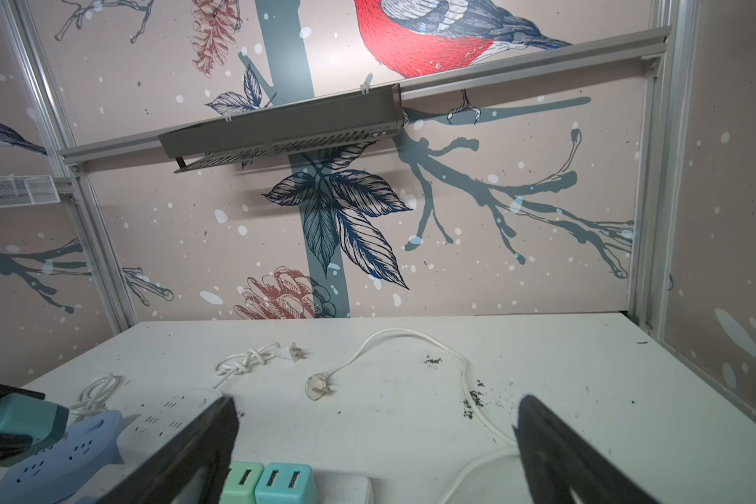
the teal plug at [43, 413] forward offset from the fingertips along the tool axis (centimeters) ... 8.1
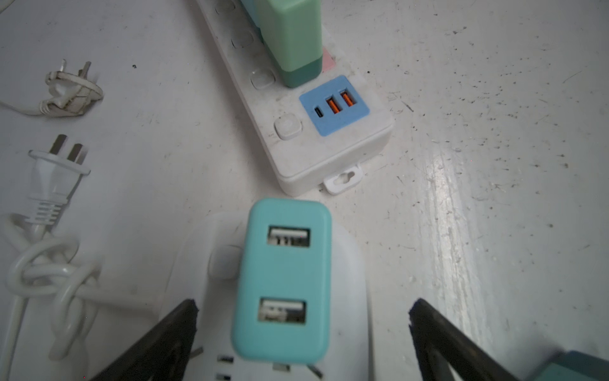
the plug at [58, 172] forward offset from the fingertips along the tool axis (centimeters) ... 7.9
